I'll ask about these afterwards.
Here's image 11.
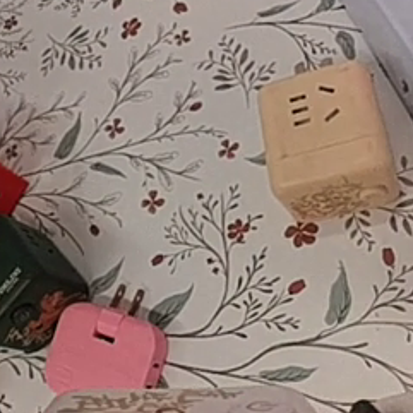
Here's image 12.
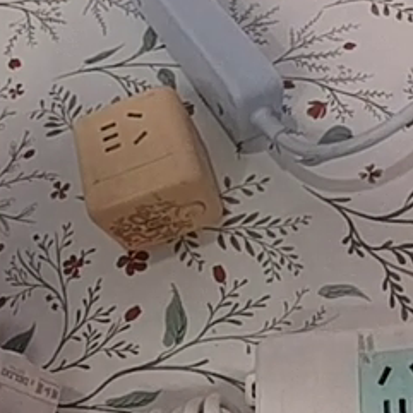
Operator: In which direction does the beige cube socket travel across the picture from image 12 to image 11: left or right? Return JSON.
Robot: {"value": "right"}
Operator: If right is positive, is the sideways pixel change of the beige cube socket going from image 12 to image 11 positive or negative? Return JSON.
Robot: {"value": "positive"}
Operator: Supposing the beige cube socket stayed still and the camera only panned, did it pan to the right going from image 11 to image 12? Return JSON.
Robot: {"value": "yes"}
